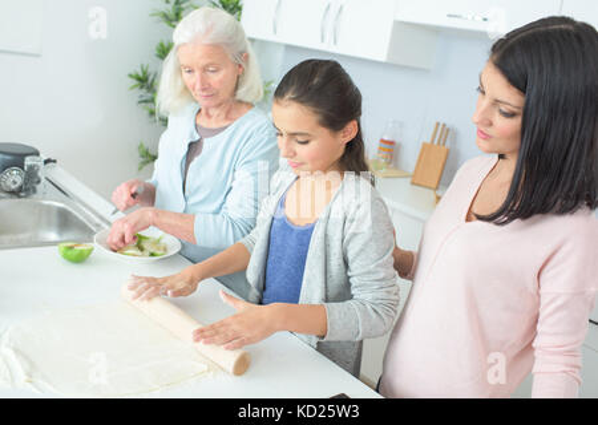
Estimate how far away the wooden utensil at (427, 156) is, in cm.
278.7
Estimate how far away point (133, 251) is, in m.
1.434
